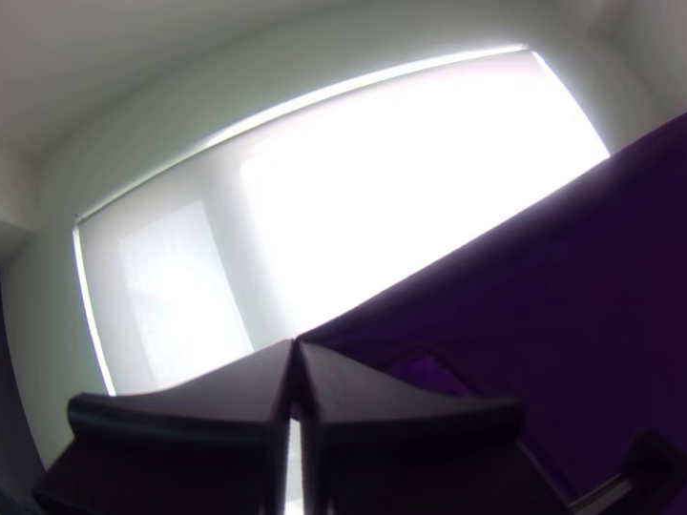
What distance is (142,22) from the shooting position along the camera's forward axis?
73.4cm

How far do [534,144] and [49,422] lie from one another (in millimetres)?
2048

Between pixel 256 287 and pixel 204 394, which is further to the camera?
pixel 256 287

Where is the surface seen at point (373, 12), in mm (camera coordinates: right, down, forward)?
(153, -919, 991)

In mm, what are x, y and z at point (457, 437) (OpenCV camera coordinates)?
(18, 26, 42)

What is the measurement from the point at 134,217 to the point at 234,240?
1.221 ft

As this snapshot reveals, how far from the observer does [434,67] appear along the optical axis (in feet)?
3.05

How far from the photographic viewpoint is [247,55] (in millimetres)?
966

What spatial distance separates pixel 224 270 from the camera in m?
0.84

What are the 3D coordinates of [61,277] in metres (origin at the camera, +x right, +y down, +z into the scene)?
(-1.019, 0.068, 0.874)

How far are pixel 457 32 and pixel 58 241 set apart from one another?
1.70 meters

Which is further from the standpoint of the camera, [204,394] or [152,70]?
[152,70]

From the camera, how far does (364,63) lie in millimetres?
945

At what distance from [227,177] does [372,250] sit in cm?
45.9

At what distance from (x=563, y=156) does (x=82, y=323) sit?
1711 millimetres

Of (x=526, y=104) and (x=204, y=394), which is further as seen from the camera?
(x=526, y=104)

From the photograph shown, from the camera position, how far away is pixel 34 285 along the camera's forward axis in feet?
2.87

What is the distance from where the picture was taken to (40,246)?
2.942 ft

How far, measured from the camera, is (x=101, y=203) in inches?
35.22

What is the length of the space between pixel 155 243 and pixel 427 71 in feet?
3.35

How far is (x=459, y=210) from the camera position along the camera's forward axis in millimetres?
843
